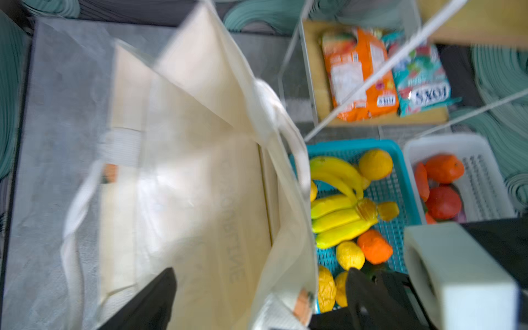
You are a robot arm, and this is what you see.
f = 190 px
<question>The yellow banana at (329, 164): left or right of the hand?</question>
<answer>right</answer>
<question>how far ahead along the gripper direction is the yellow banana at (329, 164)
In cm, please. Just the number.</question>
<answer>28.4</answer>
